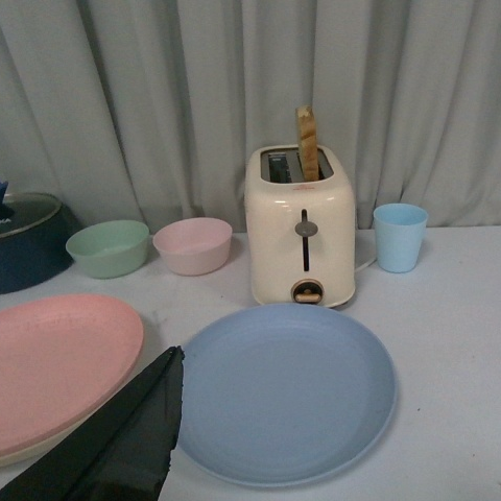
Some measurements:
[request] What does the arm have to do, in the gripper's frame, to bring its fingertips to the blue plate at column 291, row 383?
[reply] 2.0 centimetres left, 25.9 centimetres down and 22.9 centimetres forward from the fingertips.
